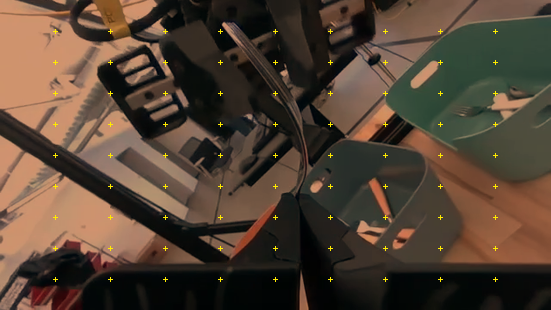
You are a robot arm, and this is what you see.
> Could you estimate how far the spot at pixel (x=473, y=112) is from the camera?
Close to 19.3 inches.
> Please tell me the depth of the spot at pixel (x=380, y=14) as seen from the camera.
Close to 171.3 inches.
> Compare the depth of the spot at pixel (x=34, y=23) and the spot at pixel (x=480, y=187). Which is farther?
The spot at pixel (x=34, y=23) is the farther one.
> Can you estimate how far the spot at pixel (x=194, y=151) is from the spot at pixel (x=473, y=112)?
Roughly 155.1 inches in a straight line.
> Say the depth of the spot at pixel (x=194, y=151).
Roughly 162.4 inches.
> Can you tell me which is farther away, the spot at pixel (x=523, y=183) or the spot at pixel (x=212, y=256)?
The spot at pixel (x=212, y=256) is more distant.
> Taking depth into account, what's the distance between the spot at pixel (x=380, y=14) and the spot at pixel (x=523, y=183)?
About 188.6 inches apart.
